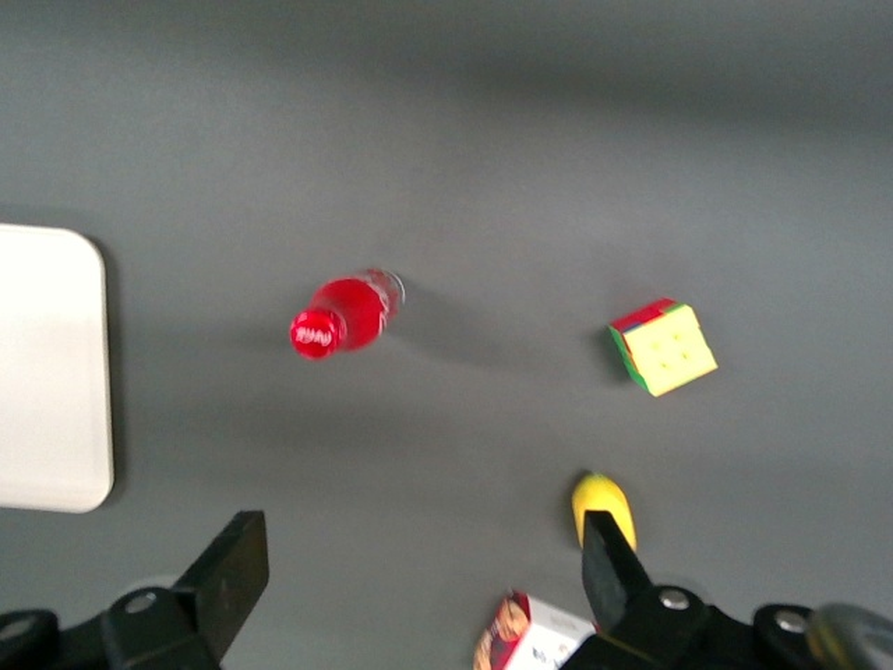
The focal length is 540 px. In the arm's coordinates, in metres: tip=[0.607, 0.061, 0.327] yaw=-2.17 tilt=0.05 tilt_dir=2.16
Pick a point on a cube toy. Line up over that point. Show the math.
Cube toy: pixel (659, 338)
Spot straight below the gripper: (450, 331)
Offset right in the picture ≈ 0.168 m
Offset up in the picture ≈ 0.000 m
Picture right, in the arm's axes = (cos(yaw), sin(yaw)) = (cos(-2.17), sin(-2.17)) = (-0.564, -0.826)
Picture up, in the arm's axes = (-sin(yaw), cos(yaw)) = (0.826, -0.564)
Move = offset right · picture right + offset up · picture up = 0.168 · (-0.564, -0.826) + 0.000 · (0.826, -0.564) = (-0.095, -0.139) m
Goal = tip + move = (0.607, 0.061) + (-0.095, -0.139) = (0.512, -0.078) m
Length of the move = √((-0.095)² + (-0.139)²) = 0.168 m
Lined up to begin with (within 0.02 m)? 0.168 ≥ 0.02, so no
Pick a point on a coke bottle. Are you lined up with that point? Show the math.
Coke bottle: pixel (349, 313)
Spot straight below the gripper: (450, 331)
Offset right in the picture ≈ -0.055 m
Offset up in the picture ≈ 0.038 m
Picture right, in the arm's axes = (cos(yaw), sin(yaw)) = (cos(-2.17), sin(-2.17)) = (-0.564, -0.826)
Picture up, in the arm's axes = (-sin(yaw), cos(yaw)) = (0.826, -0.564)
Move = offset right · picture right + offset up · picture up = -0.055 · (-0.564, -0.826) + 0.038 · (0.826, -0.564) = (0.062, 0.024) m
Goal = tip + move = (0.607, 0.061) + (0.062, 0.024) = (0.669, 0.085) m
Length of the move = √(0.062² + 0.024²) = 0.066 m
Lined up (within 0.02 m)? 0.066 ≥ 0.02, so no
